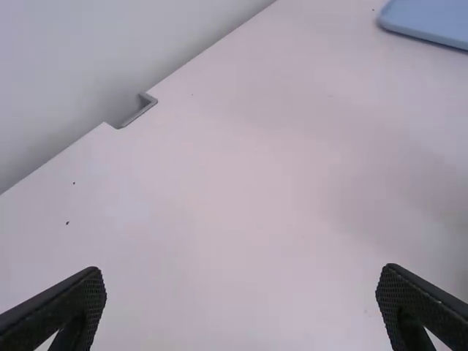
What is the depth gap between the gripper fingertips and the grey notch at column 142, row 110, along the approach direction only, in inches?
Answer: Roughly 11.6 in.
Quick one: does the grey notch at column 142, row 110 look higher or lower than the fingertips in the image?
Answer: In the image, the grey notch at column 142, row 110 appears higher than the fingertips.
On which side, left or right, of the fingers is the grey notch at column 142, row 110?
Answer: Left, as far as I can tell.
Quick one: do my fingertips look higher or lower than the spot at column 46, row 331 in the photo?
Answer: In the photo, the fingertips appear higher than the spot at column 46, row 331.
